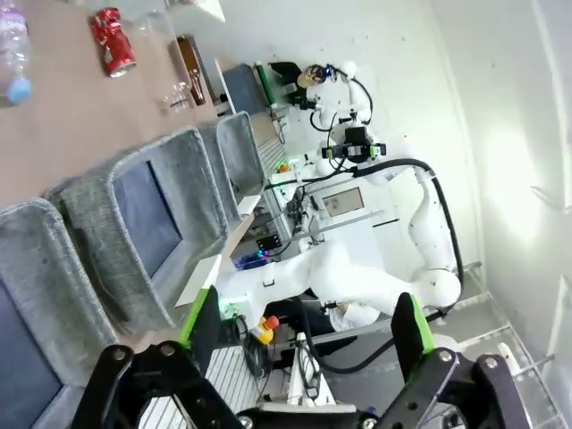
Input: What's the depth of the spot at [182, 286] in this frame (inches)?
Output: The spot at [182, 286] sits about 20 inches away.
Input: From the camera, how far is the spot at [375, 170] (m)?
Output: Looks like 0.81 metres.
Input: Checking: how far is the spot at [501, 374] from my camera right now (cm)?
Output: It's roughly 8 centimetres from the lens.
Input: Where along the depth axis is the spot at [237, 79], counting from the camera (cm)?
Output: It's roughly 168 centimetres from the lens.
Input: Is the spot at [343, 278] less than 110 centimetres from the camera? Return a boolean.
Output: true
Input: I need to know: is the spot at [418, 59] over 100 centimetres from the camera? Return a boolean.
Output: true
